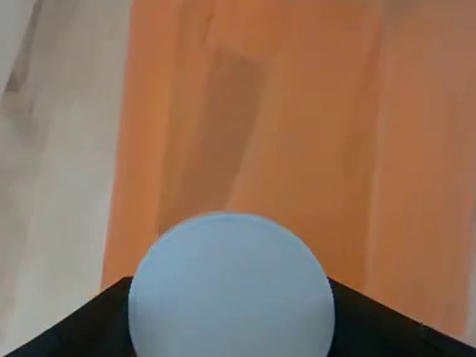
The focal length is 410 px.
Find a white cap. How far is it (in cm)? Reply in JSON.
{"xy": [231, 299], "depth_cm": 8.6}
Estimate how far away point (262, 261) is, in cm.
8.6
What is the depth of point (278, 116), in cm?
21.3
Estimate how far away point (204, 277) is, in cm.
8.7
